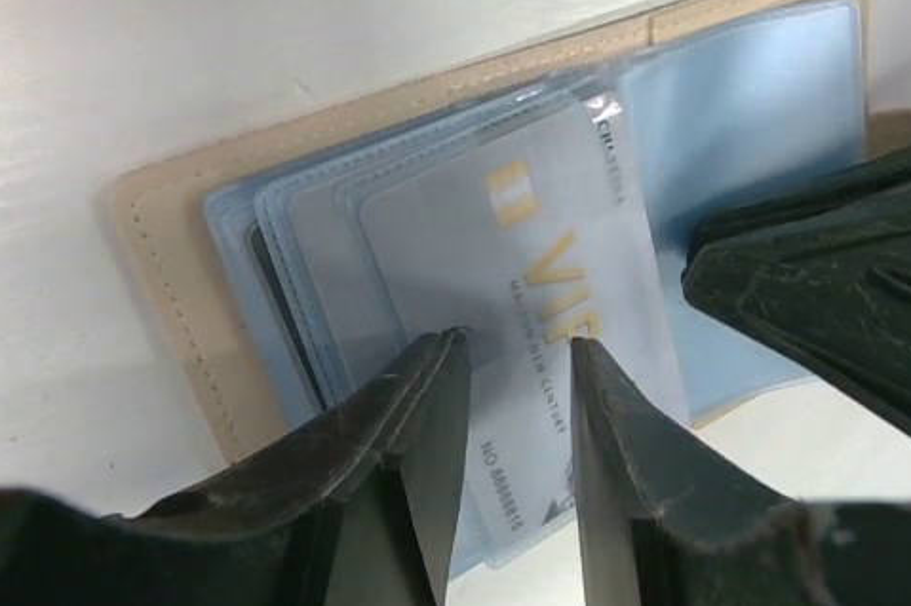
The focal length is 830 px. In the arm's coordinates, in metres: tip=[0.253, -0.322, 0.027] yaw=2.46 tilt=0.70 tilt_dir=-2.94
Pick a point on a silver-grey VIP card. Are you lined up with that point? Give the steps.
Silver-grey VIP card: at (506, 238)
Spot straight below the gripper: (490, 333)
Offset right in the image ≈ 0.003 m
Offset up in the image ≈ 0.018 m
Image right, in the arm's axes = (cos(yaw), sin(yaw)) = (cos(2.46), sin(2.46)) = (-0.777, 0.630)
Image up, in the arm's axes = (-sin(yaw), cos(yaw)) = (-0.630, -0.777)
Move = offset right * image right + offset up * image up = 0.003 * (-0.777, 0.630) + 0.018 * (-0.630, -0.777) = (-0.014, -0.012) m
Target = tip + move = (0.253, -0.322) + (-0.014, -0.012) = (0.239, -0.334) m
Length of the move = sqrt((-0.014)^2 + (-0.012)^2) = 0.018 m
Lined up (within 0.02 m)? 0.018 < 0.02, so yes
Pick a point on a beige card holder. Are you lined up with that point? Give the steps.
Beige card holder: at (160, 194)
Spot straight below the gripper: (490, 333)
Offset right in the image ≈ -0.053 m
Offset up in the image ≈ 0.032 m
Image right, in the arm's axes = (cos(yaw), sin(yaw)) = (cos(2.46), sin(2.46)) = (-0.777, 0.630)
Image up, in the arm's axes = (-sin(yaw), cos(yaw)) = (-0.630, -0.777)
Move = offset right * image right + offset up * image up = -0.053 * (-0.777, 0.630) + 0.032 * (-0.630, -0.777) = (0.021, -0.058) m
Target = tip + move = (0.253, -0.322) + (0.021, -0.058) = (0.274, -0.380) m
Length of the move = sqrt(0.021^2 + (-0.058)^2) = 0.062 m
Lined up (within 0.02 m)? 0.062 >= 0.02, so no
